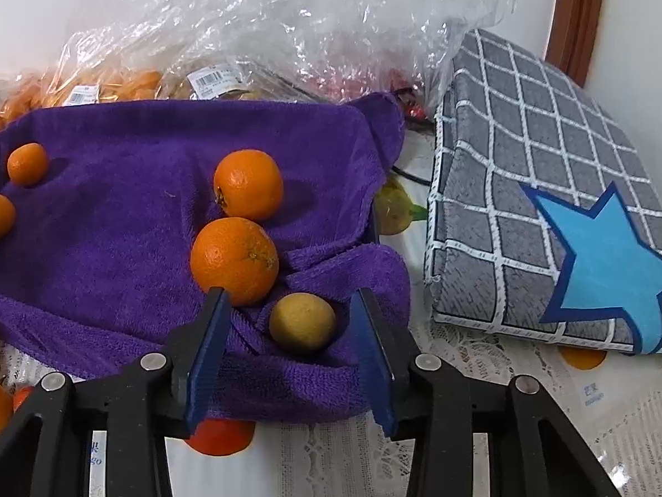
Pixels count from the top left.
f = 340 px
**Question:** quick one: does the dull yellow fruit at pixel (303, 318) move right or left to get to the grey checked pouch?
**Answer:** right

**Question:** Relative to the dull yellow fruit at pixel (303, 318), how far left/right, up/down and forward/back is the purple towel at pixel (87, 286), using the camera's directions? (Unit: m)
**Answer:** 0.119 to the left; 0.001 up; 0.032 forward

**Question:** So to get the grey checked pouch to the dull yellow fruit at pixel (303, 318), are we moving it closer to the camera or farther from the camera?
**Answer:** closer

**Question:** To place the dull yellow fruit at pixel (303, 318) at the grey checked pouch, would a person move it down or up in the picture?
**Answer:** up

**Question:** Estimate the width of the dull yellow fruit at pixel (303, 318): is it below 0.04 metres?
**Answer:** yes

